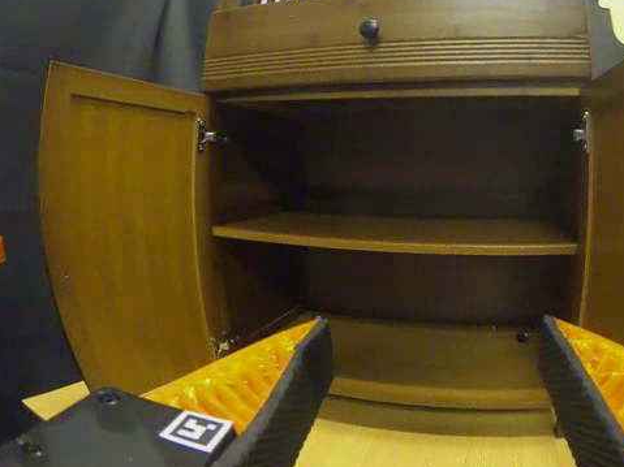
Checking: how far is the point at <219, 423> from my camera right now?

8.9 cm

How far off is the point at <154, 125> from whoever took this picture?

51.5 cm

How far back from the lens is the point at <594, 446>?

7.5 cm

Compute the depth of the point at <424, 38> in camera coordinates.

45.3 cm

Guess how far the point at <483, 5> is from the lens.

41.8 cm

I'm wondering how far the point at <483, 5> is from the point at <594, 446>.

53.7 cm

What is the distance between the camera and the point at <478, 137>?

75.4 cm

